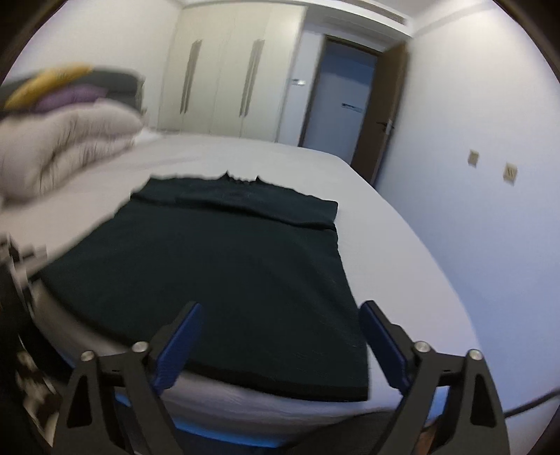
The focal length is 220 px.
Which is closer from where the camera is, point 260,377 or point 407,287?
point 260,377

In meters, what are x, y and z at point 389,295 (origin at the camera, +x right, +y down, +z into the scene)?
(0.166, 0.081, 0.290)

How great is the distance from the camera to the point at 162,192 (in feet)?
1.428

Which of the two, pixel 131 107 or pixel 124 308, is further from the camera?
pixel 131 107

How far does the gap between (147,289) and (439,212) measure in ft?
5.580

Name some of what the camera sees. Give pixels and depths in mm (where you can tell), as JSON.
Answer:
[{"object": "dark shirt", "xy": [224, 266], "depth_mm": 285}, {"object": "puffy white quilt", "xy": [67, 144]}, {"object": "bed", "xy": [396, 245], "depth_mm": 436}, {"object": "tall cream wardrobe", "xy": [228, 70], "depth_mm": 1866}, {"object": "yellow pillow", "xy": [46, 84]}, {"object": "brown door", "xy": [380, 112], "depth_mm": 1987}]

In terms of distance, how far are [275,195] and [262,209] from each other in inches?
4.03

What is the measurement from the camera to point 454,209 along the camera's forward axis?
1.088 m

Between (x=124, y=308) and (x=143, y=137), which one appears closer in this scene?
(x=124, y=308)

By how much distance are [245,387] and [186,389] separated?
58 millimetres

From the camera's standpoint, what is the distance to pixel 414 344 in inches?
2.84

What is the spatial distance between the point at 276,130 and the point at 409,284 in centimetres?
248.2

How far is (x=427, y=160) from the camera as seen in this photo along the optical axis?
1.369 meters

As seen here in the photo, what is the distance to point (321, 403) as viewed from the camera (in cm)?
16.5

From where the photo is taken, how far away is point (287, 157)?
3.441ft

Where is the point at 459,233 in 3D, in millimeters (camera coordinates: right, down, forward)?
(1169, -53, 1036)

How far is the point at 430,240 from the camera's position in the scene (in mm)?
1339

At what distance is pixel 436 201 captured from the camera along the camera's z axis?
1277 mm
